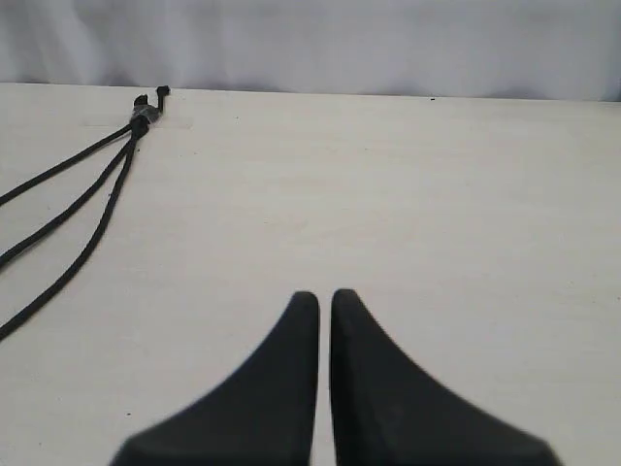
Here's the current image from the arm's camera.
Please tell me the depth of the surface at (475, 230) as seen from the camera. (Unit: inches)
Around 17.7 in.
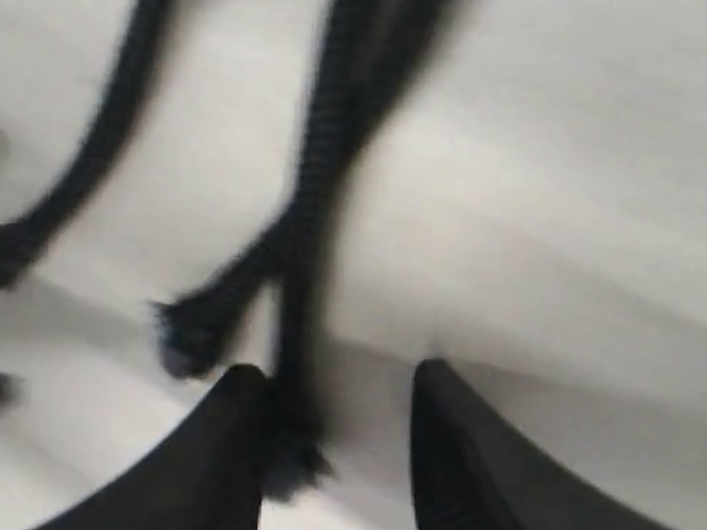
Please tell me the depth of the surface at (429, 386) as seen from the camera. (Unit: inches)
Around 4.2 in.
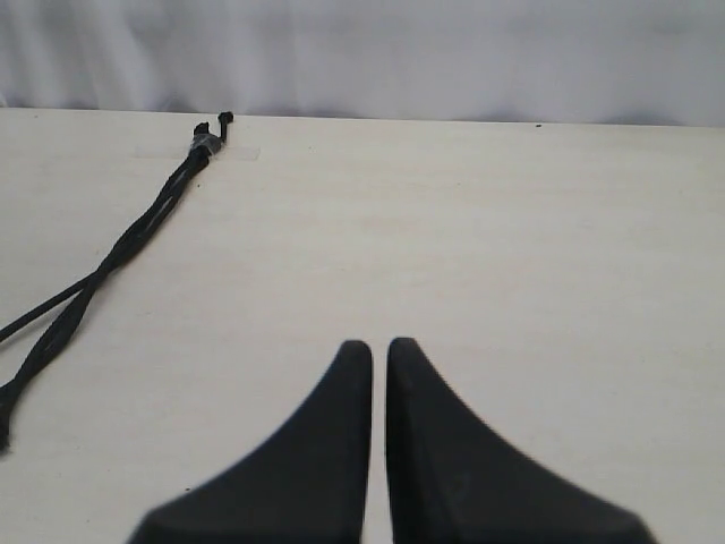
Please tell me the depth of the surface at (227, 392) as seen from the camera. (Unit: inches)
Around 13.8 in.
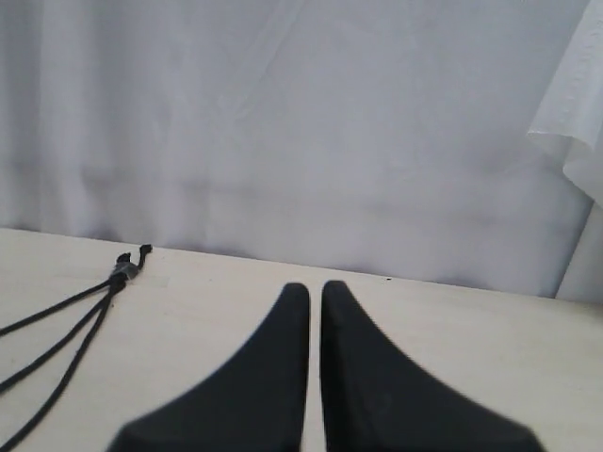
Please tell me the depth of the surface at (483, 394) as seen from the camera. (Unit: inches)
Around 20.1 in.
